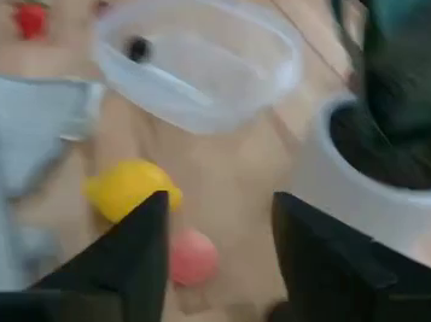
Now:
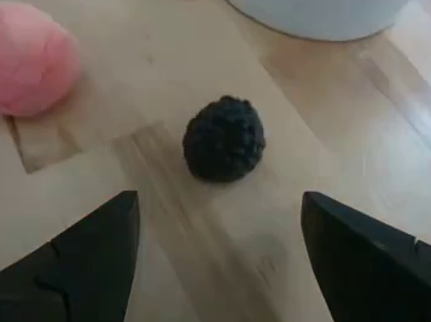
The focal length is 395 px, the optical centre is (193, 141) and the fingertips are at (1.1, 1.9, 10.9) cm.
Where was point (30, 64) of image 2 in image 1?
[199, 263]
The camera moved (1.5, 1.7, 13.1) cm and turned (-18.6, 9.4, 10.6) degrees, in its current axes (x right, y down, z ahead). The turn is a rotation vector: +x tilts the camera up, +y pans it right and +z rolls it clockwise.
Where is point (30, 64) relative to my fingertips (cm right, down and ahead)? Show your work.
Match in image 1: (199, 263)
Lens distortion: small
Without the rotation = (199, 263) rotated by (18.6, -9.4, -10.6) degrees = (145, 135)
Disparity in x = 145 − 30 = 115 px
Pixels from centre = 145 − 193 = -48 px
Depth = (focal length × move right − pixels from centre × move ahead) / disparity = (395 × 1.5 − (-48) × 13.1) / 115 = (592.5 − (-628.8)) / 115 = 1221.3 / 115 = 10.6 cm
Right of the camera = (x − centre x) × depth / focal length = (30 − 193) × 10.6 / 395 = -4.4 cm
Down from the camera = (y − centre y) × depth / focal length = (64 − 141) × 10.6 / 395 = -2.1 cm
Offset = (right, down, depth) − fingertips = (-4.4, -2.1, 10.6) − (1.1, 1.9, 10.9) = (-5.5, -4.0, -0.3) cm
Between the fingers? no
